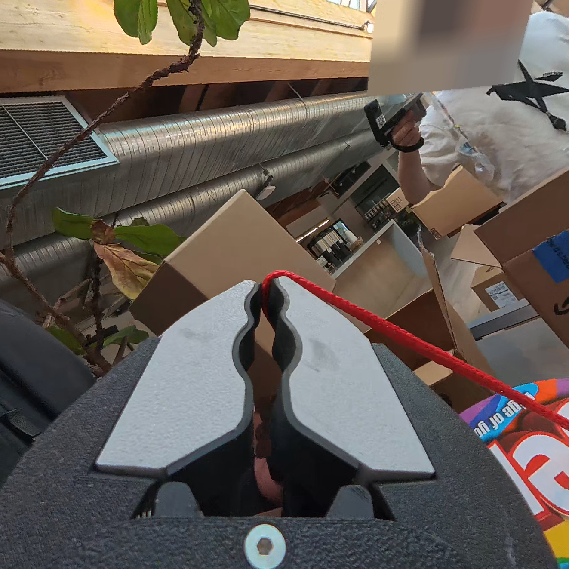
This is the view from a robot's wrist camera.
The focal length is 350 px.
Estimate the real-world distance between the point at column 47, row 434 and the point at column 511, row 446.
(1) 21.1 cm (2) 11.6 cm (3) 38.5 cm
1
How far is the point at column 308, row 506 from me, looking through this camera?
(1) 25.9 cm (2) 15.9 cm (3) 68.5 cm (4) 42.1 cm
2
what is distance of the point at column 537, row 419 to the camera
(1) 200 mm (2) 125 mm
1
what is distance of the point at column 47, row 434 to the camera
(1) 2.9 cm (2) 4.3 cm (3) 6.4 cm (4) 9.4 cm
3
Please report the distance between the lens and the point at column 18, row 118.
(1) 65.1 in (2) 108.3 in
1
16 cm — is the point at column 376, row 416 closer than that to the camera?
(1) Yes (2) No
1
